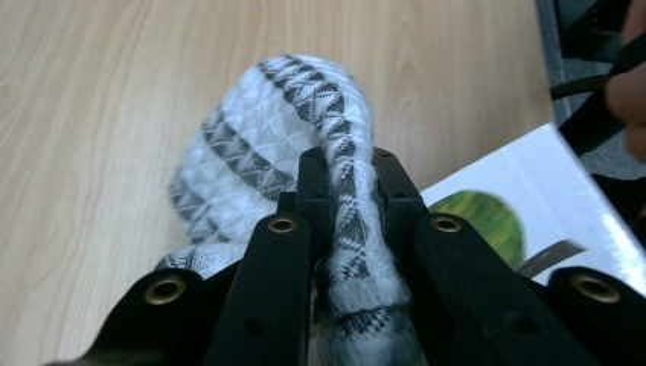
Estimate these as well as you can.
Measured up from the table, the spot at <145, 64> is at 0.0 cm.
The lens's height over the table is 22.2 cm.
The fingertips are 11.6 cm off the table.
